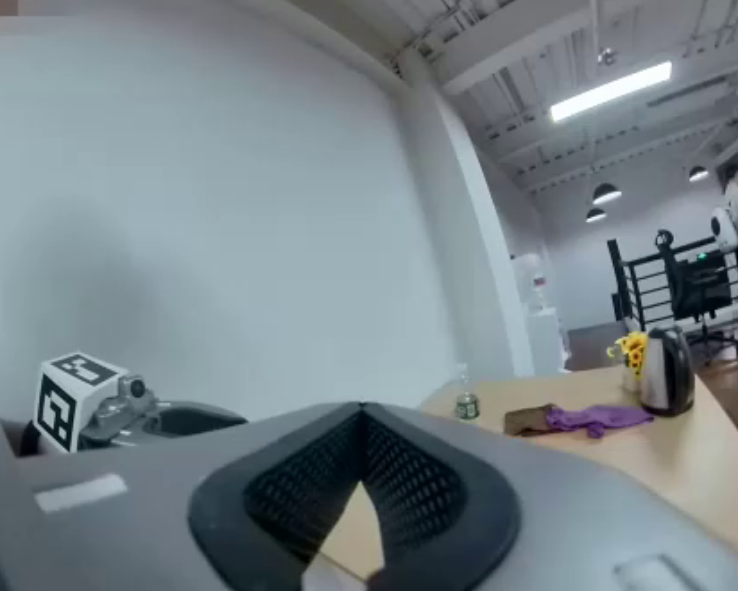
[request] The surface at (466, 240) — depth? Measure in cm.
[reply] 147.6 cm
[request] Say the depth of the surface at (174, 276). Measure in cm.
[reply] 56.4 cm
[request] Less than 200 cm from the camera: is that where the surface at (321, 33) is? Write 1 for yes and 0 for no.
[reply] 1
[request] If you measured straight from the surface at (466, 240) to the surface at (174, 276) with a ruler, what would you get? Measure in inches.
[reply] 55.1 in
